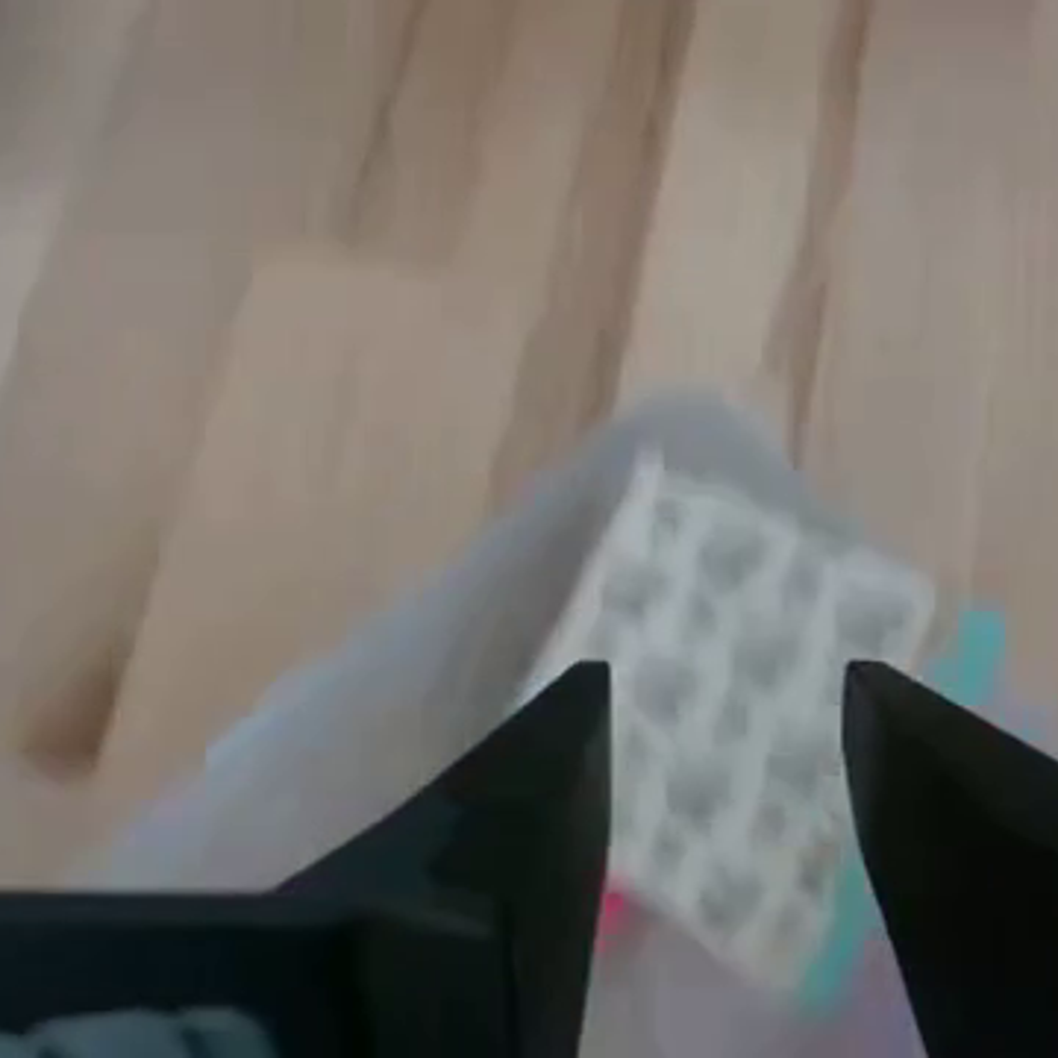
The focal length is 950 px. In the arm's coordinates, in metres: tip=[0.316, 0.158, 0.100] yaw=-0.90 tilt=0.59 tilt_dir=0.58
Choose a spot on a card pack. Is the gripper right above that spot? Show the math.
Card pack: at (733, 662)
Spot straight below the gripper: (666, 716)
Error right in the image: about 0.012 m
Error up in the image: about 0.011 m
Image right, in the arm's axes = (cos(yaw), sin(yaw)) = (cos(-0.90), sin(-0.90)) = (0.622, -0.783)
Image up, in the arm's axes = (-sin(yaw), cos(yaw)) = (0.783, 0.622)
Move = error right * image right + error up * image up = 0.012 * (0.622, -0.783) + 0.011 * (0.783, 0.622) = (0.016, -0.003) m
Goal = tip + move = (0.316, 0.158) + (0.016, -0.003) = (0.332, 0.155) m
Distance to move = sqrt(0.016^2 + (-0.003)^2) = 0.016 m
Lined up (within 0.02 m)? 0.016 < 0.02, so yes
